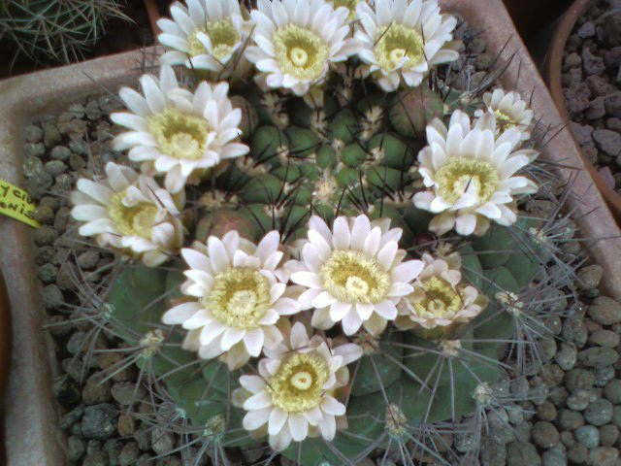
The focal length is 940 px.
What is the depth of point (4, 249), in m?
0.404
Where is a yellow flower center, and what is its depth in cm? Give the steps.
Location: (354, 278)
Opposite edges: (321, 267), (389, 289)
Span in pixels = √((389 - 321)² + (289 - 267)²) = 71 px
Real span ≈ 2.1 cm
Distance from the camera = focal length × real span / span in pixels = 940 × 2.1 / 71 = 27.8 cm
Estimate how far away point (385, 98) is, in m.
0.317
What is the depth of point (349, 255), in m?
0.276
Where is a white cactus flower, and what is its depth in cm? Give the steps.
Location: (179, 128)
Opposite edges: (111, 116), (247, 147)
Span in pixels = √((247 - 111)² + (147 - 116)²) = 139 px
Real span ≈ 4.3 cm
Distance from the camera = focal length × real span / span in pixels = 940 × 4.3 / 139 = 29.1 cm
